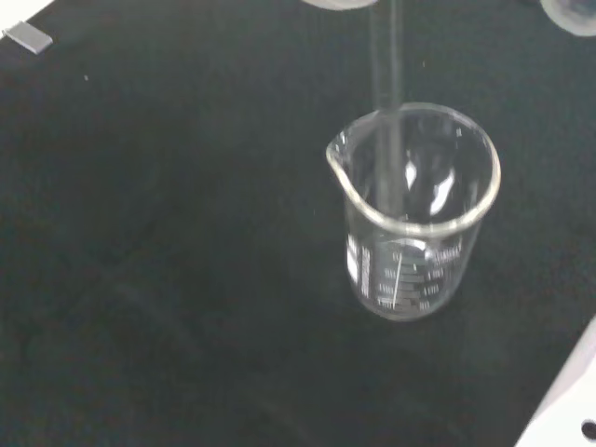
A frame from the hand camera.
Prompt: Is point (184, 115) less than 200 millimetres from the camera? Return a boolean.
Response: False

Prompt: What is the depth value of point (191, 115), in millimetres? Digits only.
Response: 409

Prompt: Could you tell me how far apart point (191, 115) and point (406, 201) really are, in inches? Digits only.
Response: 7.1

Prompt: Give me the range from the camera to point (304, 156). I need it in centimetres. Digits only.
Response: 38.1

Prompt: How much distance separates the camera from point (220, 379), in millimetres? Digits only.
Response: 302

